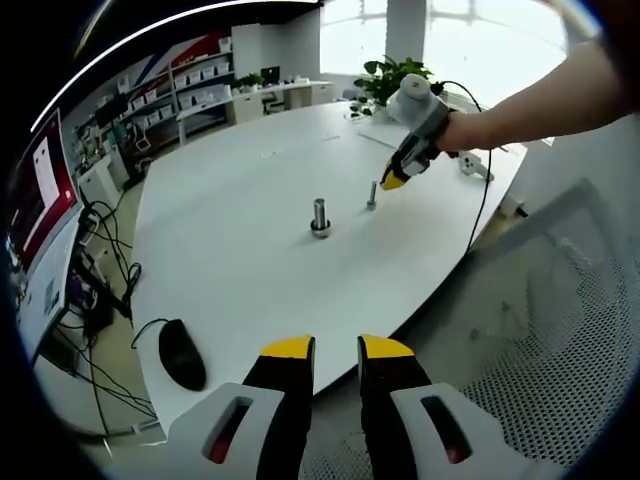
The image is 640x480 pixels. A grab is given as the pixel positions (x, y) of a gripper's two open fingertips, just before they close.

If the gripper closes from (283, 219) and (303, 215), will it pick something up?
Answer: No

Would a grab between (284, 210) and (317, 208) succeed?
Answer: No

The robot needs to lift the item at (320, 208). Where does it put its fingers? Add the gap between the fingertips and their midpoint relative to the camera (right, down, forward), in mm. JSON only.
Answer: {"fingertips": [[308, 218], [331, 217]], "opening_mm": 38, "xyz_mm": [-20, -42, 346]}

